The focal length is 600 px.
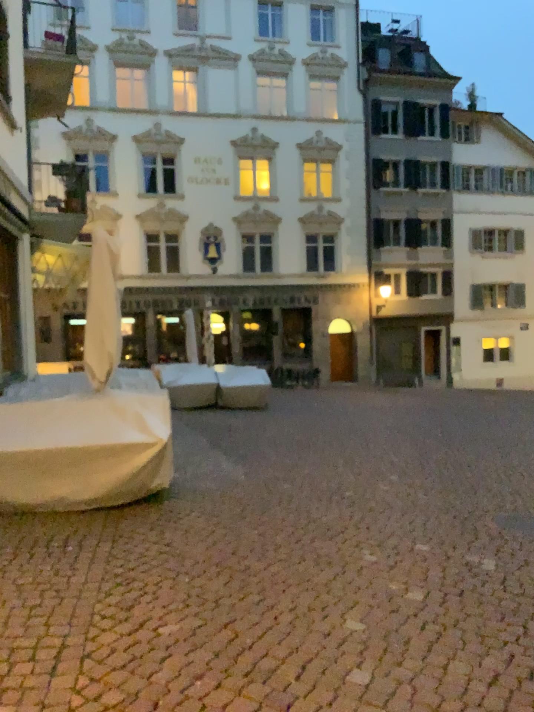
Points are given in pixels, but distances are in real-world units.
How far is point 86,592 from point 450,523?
2.89m

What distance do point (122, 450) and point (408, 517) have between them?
7.95ft

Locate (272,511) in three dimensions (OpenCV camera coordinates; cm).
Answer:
(6, 134, 491)

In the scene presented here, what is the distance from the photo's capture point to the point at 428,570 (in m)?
3.76

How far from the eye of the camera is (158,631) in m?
2.86

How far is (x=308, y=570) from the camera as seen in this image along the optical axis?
12.1ft

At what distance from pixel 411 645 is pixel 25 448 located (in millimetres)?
3310

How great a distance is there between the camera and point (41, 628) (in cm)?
289

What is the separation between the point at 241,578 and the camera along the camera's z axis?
3529mm

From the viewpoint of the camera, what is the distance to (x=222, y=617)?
9.88ft

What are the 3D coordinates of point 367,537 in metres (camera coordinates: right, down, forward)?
(0.74, 1.39, 4.39)

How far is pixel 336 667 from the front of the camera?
2.56 metres

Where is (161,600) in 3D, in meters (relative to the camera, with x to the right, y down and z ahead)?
(-0.56, 1.35, 3.20)

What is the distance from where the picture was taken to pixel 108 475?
4.82 m

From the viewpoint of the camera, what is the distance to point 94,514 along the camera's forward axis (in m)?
4.72
